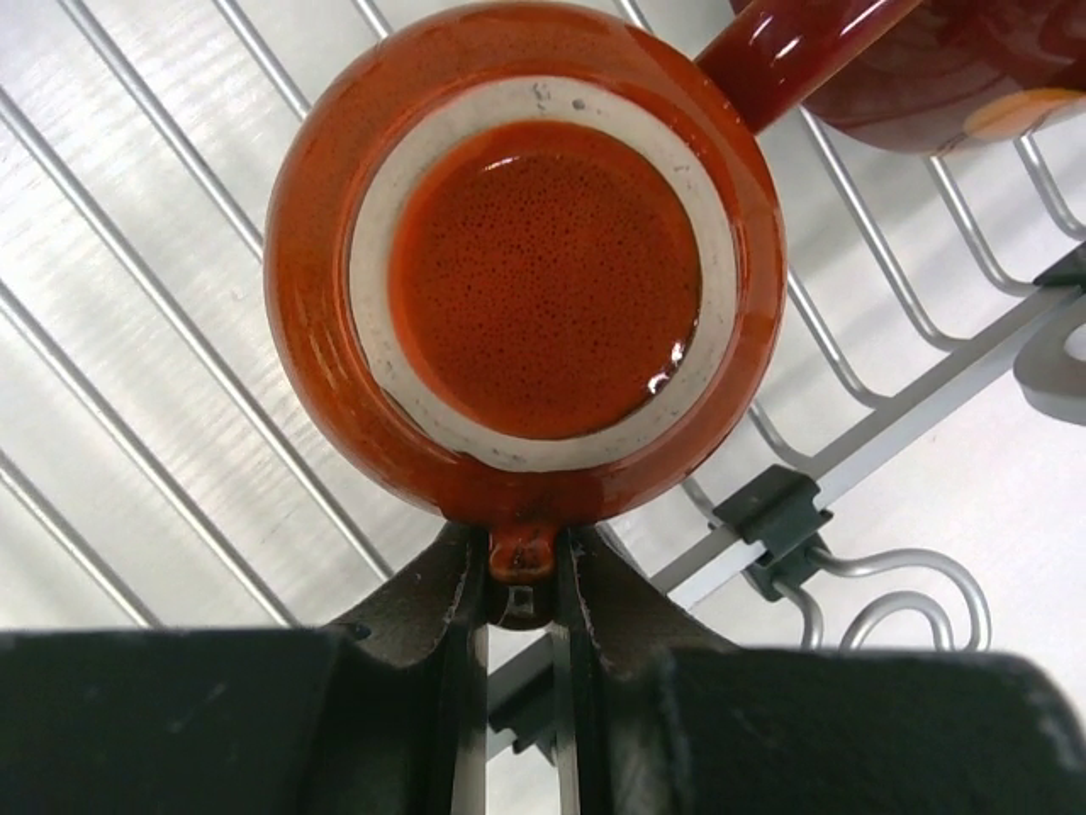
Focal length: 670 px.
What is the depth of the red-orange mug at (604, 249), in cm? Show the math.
Real span ≈ 6.9 cm
Edge pixels: (303, 125), (777, 320)
Apparent span = √((777 - 303)² + (320 - 125)²) = 513 px
Depth = focal length × real span / apparent span = 670 × 6.9 / 513 = 9.0 cm
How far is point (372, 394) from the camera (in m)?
0.086
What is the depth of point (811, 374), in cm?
20.8
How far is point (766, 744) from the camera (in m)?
0.031
